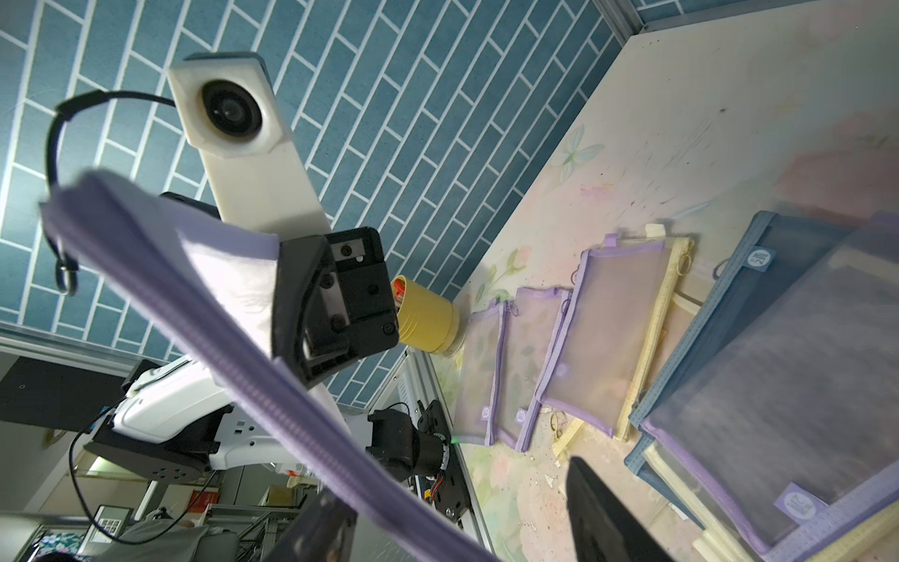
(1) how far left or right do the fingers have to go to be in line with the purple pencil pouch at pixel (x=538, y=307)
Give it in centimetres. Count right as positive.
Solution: +13
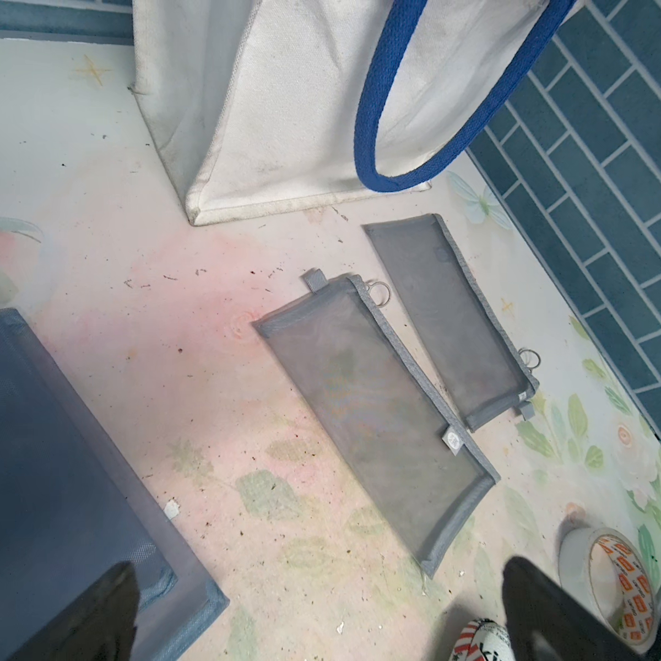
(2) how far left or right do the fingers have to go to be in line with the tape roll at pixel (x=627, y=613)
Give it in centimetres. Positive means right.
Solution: +29
